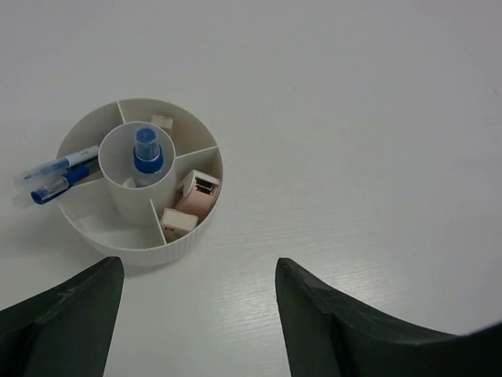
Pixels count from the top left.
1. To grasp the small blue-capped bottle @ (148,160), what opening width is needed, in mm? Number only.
21
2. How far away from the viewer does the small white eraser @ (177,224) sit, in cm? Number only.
31.0
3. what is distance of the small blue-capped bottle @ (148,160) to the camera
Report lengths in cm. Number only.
27.1
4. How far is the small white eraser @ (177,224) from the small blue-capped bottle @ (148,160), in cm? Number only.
6.5
